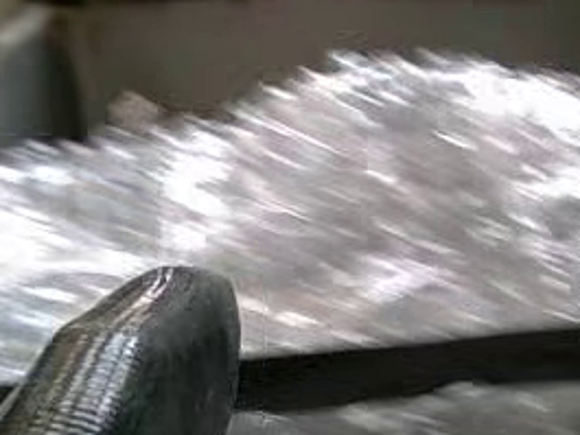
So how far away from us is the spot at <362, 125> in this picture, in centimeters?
18.0 cm
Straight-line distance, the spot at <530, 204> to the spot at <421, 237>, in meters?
0.022 m
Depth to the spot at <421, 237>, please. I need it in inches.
6.3 in
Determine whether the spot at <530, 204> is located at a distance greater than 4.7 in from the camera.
Yes
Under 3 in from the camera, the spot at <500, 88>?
No
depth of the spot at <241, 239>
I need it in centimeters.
16.9 cm
